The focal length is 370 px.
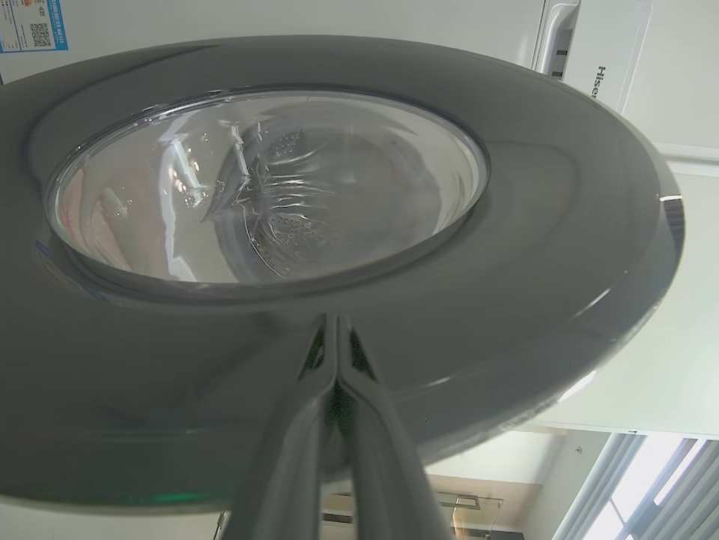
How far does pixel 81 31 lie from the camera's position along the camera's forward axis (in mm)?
388

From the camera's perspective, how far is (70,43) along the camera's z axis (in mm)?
393

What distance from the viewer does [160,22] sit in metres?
0.39

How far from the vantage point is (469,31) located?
1.385 ft

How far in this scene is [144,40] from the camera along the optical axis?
0.40 metres

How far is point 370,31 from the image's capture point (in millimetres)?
409

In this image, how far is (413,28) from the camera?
0.41 m

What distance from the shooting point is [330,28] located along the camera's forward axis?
0.41m
